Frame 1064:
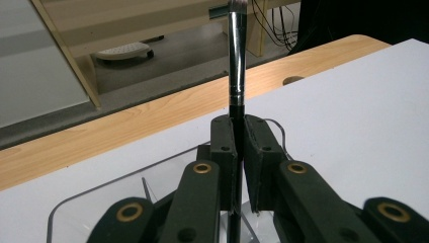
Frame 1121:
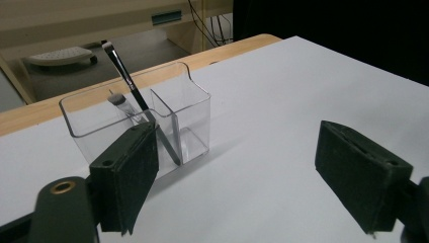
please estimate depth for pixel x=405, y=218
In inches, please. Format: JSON {"value_in": 2.5}
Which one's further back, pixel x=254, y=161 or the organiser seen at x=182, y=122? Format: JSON {"value": "pixel x=254, y=161"}
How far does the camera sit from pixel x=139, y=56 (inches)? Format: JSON {"value_in": 73.2}
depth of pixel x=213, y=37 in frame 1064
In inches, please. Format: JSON {"value_in": 78.3}
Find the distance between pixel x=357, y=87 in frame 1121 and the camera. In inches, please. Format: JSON {"value_in": 16.1}
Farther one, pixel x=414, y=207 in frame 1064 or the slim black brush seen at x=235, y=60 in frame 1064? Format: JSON {"value": "pixel x=414, y=207 in frame 1064"}
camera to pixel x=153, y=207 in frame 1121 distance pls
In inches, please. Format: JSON {"value_in": 9.0}
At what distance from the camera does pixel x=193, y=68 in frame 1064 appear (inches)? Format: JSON {"value_in": 63.5}
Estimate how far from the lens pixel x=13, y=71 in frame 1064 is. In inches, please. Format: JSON {"value_in": 40.7}
